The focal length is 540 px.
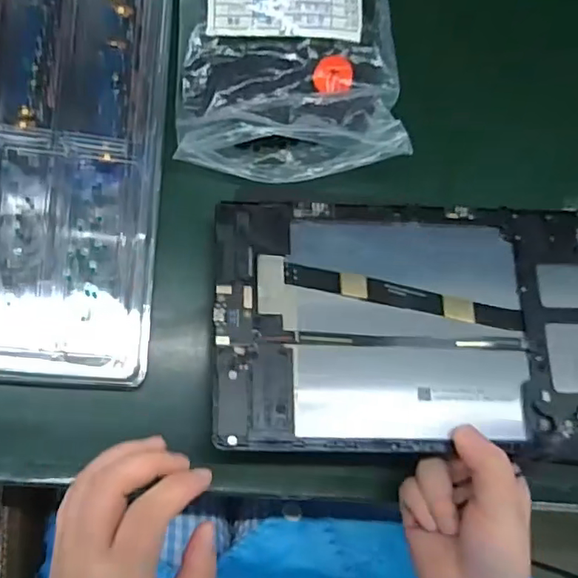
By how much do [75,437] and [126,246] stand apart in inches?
4.86

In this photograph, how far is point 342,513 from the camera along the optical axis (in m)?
0.48

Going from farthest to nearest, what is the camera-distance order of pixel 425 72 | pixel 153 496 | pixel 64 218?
pixel 425 72 > pixel 64 218 > pixel 153 496

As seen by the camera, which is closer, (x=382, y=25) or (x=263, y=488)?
(x=263, y=488)

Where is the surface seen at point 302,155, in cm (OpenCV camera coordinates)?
(0.6, -8.4, 38.0)

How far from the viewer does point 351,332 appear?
314 millimetres

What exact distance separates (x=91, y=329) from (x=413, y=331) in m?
0.18

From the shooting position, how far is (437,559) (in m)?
0.29

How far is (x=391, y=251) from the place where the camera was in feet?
1.11

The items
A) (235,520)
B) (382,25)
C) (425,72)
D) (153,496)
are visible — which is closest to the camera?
(153,496)

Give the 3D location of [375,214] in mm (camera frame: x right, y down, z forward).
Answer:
(50, -41, 349)

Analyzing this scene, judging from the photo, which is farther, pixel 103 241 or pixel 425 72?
pixel 425 72

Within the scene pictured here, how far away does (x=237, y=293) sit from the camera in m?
0.31

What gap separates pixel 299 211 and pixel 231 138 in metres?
0.06

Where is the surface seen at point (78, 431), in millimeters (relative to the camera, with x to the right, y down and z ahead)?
(-135, 91, 320)

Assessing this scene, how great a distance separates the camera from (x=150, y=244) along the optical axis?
0.33 m

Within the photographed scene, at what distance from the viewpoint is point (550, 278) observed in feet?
1.14

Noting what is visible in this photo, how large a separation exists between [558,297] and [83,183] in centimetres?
28.7

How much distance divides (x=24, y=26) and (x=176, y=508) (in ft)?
0.96

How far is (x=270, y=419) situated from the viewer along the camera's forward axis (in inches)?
11.14

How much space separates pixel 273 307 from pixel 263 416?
6.4 cm

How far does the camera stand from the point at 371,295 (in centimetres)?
32.4
